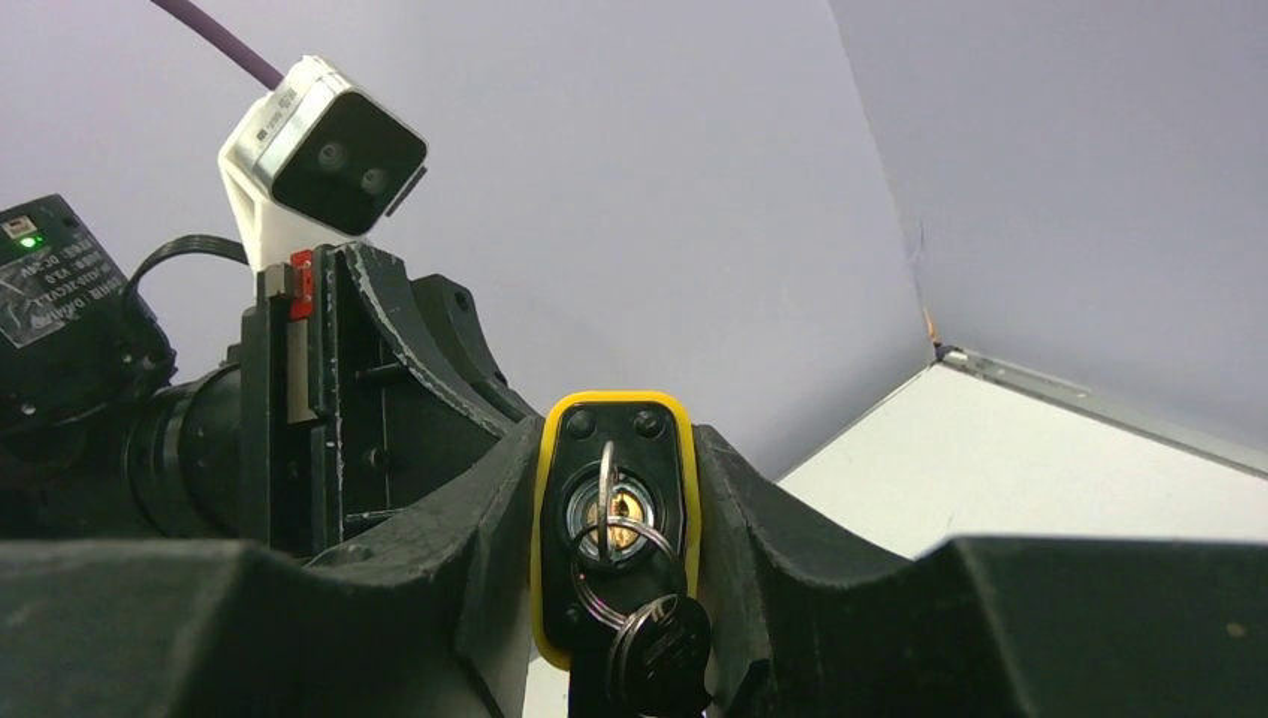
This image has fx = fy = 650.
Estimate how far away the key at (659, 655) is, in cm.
9.9
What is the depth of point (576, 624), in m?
0.110
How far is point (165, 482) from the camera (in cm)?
17.0
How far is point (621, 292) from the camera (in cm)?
71.1
